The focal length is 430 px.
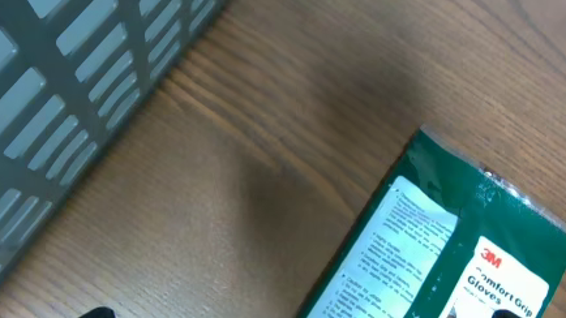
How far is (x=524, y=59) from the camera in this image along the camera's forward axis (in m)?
0.337

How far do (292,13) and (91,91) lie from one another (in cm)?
18.4

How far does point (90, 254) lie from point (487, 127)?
28.8cm

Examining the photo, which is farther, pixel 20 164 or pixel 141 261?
pixel 141 261

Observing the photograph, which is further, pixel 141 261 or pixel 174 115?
pixel 174 115

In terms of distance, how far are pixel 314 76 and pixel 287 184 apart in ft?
0.271

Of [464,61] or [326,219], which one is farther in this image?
[464,61]

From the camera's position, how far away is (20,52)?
12.1 centimetres

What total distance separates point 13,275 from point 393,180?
241 millimetres

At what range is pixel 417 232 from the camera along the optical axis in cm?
27.3

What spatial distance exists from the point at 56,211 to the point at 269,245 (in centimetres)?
13.1

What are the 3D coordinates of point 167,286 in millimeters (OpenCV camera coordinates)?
(-70, 77, 255)

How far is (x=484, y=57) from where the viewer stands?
332 mm

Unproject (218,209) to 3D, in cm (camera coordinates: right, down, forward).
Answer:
(-4.1, 3.2, 27.2)

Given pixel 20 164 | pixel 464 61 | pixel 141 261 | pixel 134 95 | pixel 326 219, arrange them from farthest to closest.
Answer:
1. pixel 464 61
2. pixel 326 219
3. pixel 141 261
4. pixel 134 95
5. pixel 20 164

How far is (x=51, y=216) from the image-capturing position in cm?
25.8

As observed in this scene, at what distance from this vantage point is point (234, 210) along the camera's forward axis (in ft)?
0.896

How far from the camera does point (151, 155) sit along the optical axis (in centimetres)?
27.6

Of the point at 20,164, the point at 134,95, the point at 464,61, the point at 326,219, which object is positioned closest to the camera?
the point at 20,164

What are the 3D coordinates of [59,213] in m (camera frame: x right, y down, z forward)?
(-0.135, 0.033, 0.260)

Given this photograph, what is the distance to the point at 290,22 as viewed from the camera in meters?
0.317

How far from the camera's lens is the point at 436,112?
31.3cm

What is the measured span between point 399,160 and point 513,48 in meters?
0.144
